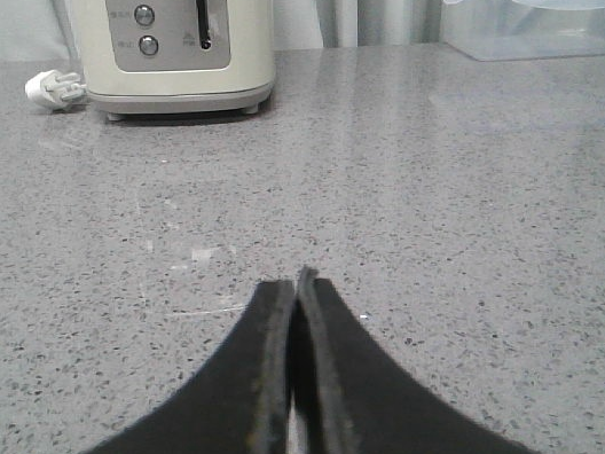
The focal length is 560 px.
For this image, determine the depth of the white plug located at 53,89.
[A] 23 cm
[B] 178 cm
[C] 45 cm
[D] 89 cm
Answer: [C]
What's the straight distance from the white plug located at 53,89 over to the cream toaster located at 179,23?
[A] 30 cm
[B] 13 cm
[C] 6 cm
[D] 65 cm
Answer: [B]
Tell me how far into the scene the cream toaster located at 179,23 sits, measured from the camera.
[A] 153 cm
[B] 39 cm
[C] 97 cm
[D] 61 cm
Answer: [B]
